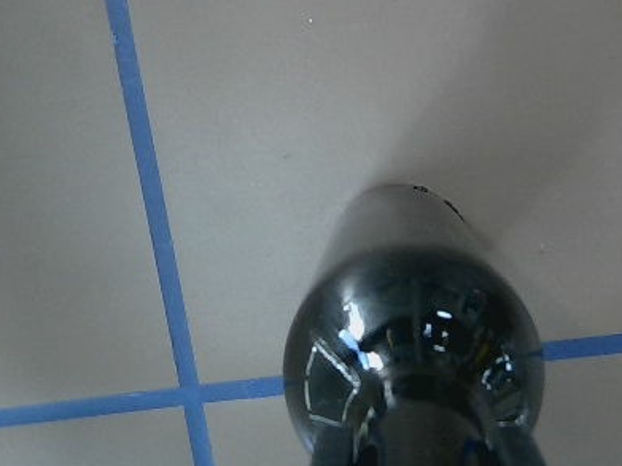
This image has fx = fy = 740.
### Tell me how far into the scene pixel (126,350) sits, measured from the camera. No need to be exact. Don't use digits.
Fifteen inches.

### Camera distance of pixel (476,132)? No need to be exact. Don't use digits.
Thirteen inches.

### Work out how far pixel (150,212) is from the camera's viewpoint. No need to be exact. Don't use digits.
Fourteen inches.

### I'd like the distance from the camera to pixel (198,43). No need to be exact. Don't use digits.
Thirteen inches.

